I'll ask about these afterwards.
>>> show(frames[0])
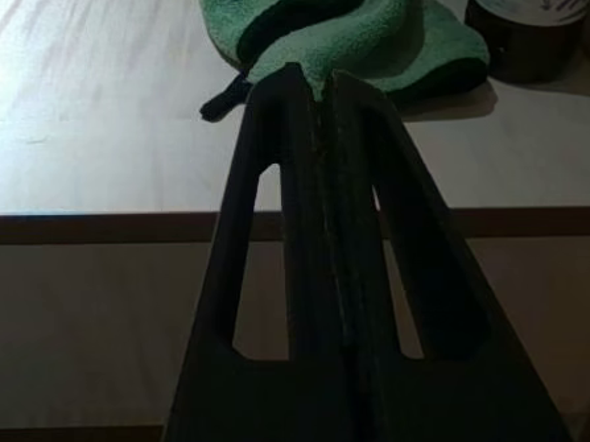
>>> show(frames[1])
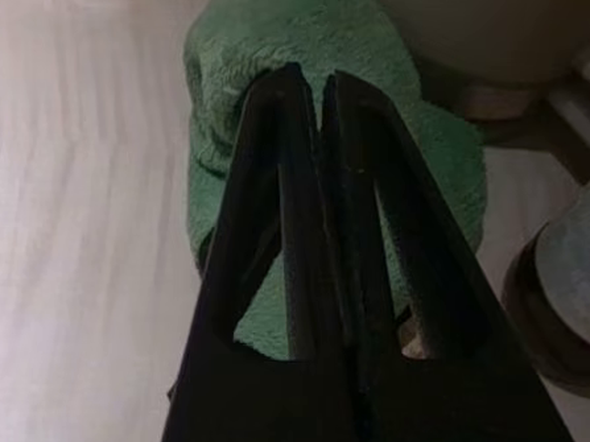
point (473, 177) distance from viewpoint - 14 inches
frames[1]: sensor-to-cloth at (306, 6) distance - 12 inches
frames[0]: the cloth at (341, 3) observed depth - 18 inches
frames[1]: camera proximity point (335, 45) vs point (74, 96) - point (335, 45)
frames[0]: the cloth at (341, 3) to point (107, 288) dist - 8 inches
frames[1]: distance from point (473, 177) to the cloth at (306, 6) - 4 inches
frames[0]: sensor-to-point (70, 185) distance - 16 inches
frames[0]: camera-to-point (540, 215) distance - 16 inches
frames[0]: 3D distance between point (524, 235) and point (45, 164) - 9 inches
